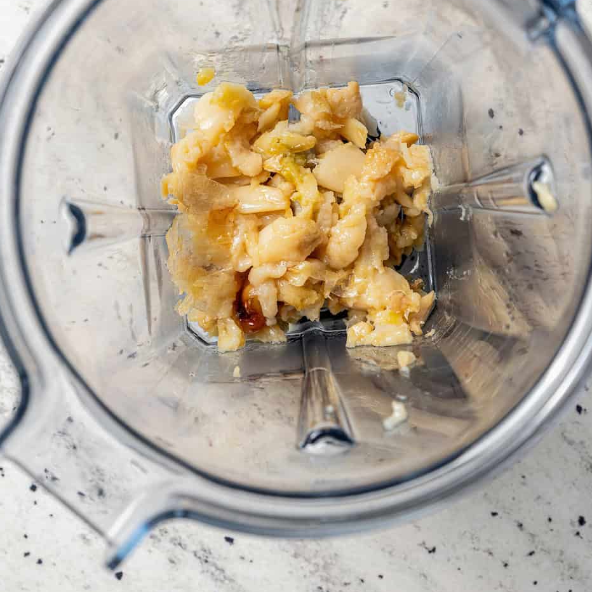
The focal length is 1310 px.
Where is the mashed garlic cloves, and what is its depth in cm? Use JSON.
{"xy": [296, 216], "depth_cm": 37.3}
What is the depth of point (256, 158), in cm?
38.5
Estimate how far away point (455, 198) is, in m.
0.40
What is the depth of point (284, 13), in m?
0.39
